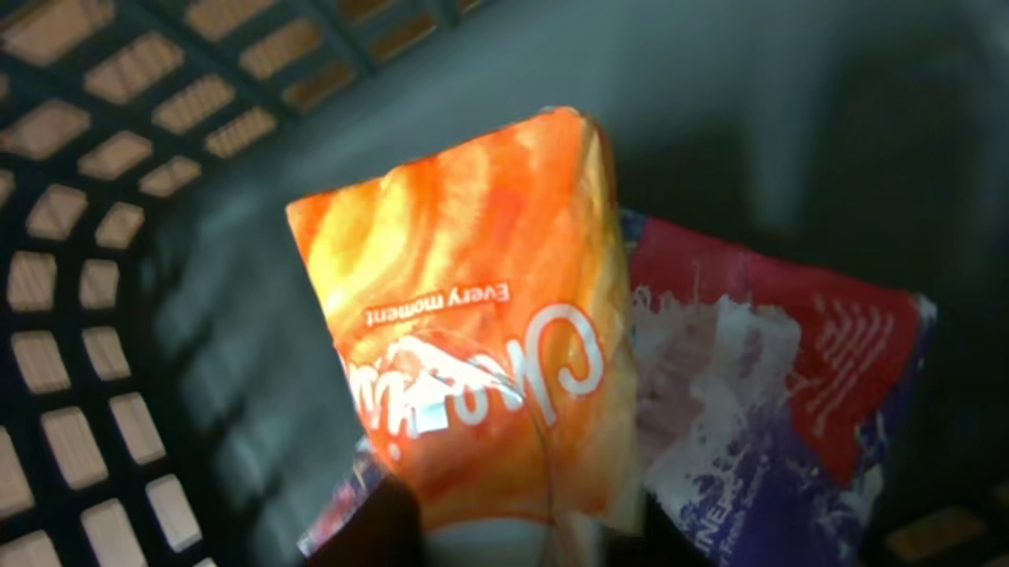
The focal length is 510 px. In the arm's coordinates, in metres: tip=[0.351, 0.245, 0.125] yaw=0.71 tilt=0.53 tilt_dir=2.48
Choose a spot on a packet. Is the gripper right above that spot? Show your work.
Packet: at (461, 251)
Spot straight below the gripper: (502, 465)
Offset right in the picture ~ -0.003 m
Offset up in the picture ~ 0.037 m
Picture right, in the arm's axes = (cos(yaw), sin(yaw)) = (cos(0.71), sin(0.71)) = (0.758, 0.652)
Picture up, in the arm's axes = (-sin(yaw), cos(yaw)) = (-0.652, 0.758)
Move = offset right * picture right + offset up * picture up = -0.003 * (0.758, 0.652) + 0.037 * (-0.652, 0.758) = (-0.026, 0.026) m
Goal = tip + move = (0.351, 0.245) + (-0.026, 0.026) = (0.325, 0.271) m
Length of the move = sqrt((-0.026)**2 + 0.026**2) = 0.037 m
Lined up (within 0.02 m)? 0.037 >= 0.02, so no
